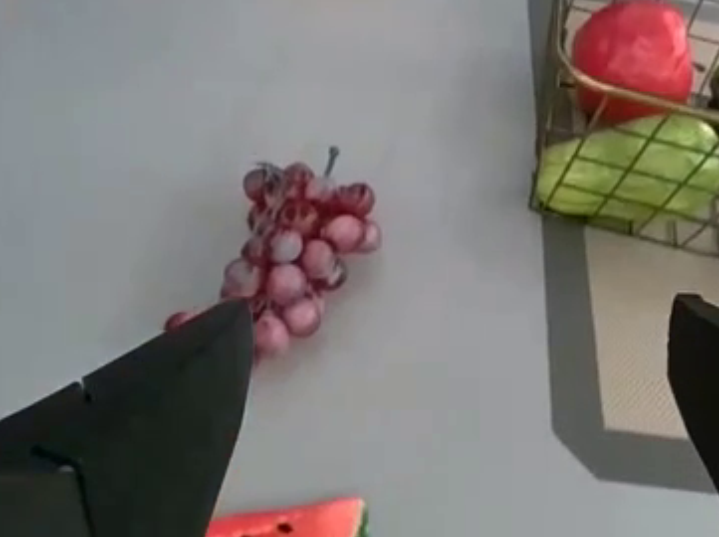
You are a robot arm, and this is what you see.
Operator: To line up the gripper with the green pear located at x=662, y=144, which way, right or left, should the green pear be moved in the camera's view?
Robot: left
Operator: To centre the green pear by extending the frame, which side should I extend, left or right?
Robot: right
